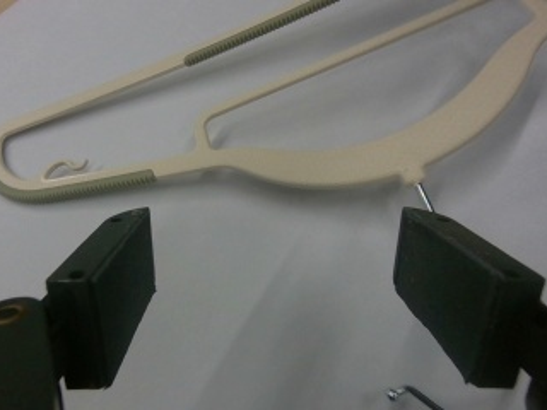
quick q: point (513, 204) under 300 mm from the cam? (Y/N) Y.
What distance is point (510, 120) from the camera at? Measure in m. 0.17
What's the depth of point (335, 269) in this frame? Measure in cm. 14
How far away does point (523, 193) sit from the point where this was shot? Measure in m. 0.15
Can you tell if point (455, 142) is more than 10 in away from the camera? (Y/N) N.
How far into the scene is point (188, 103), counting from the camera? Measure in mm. 205
